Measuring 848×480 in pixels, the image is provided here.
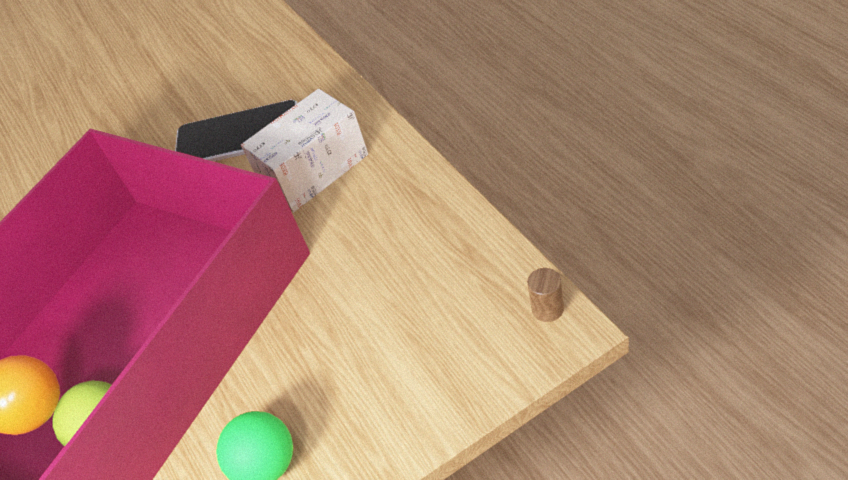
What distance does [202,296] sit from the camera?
31.64 inches

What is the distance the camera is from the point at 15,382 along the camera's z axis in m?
0.76

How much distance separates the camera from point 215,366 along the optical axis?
0.85m

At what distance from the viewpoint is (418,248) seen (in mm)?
925

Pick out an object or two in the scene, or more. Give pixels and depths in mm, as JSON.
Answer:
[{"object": "box", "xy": [307, 147], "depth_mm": 958}, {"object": "phone", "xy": [227, 131], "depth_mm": 1097}]

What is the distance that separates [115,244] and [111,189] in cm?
6.4

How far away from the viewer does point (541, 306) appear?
816 millimetres

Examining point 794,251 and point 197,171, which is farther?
point 794,251

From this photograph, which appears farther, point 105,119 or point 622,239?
point 622,239

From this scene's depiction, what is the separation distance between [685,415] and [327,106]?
863 mm

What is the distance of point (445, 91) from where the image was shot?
6.978 ft

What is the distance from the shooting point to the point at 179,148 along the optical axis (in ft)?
3.59

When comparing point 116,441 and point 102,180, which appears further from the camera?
point 102,180

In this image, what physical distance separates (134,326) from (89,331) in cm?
5.2

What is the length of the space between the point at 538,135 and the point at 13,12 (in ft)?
3.58

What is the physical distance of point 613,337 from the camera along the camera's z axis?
81.1 cm

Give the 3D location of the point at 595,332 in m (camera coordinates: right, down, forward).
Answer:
(0.162, 0.087, 0.818)

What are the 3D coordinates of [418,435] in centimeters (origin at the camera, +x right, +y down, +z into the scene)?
(-0.5, 17.7, 78.4)
